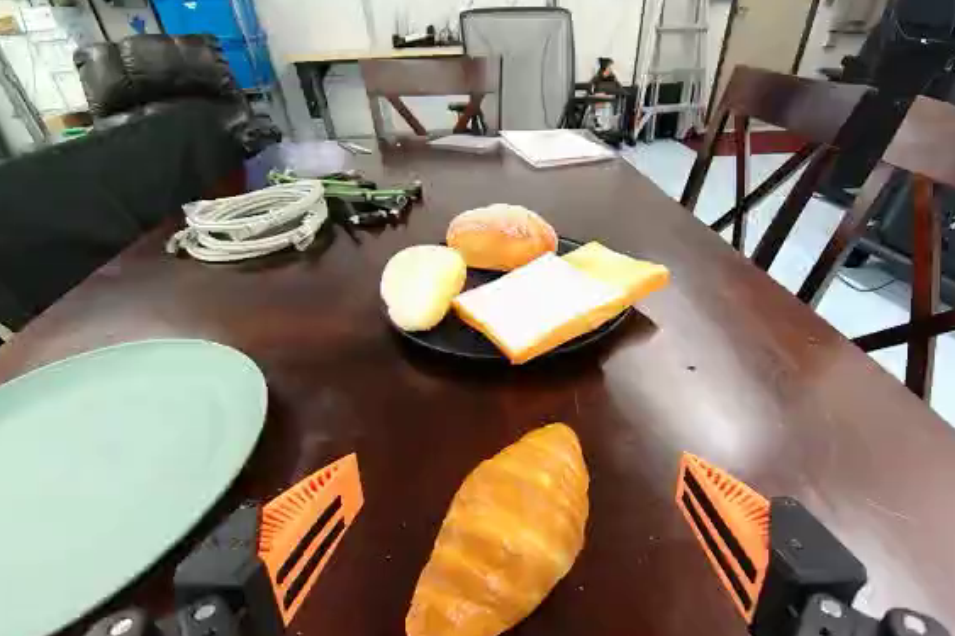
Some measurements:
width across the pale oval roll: 0.073 meters
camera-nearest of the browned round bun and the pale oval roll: The pale oval roll
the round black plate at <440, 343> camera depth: 0.349 meters
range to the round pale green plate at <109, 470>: 0.256 meters
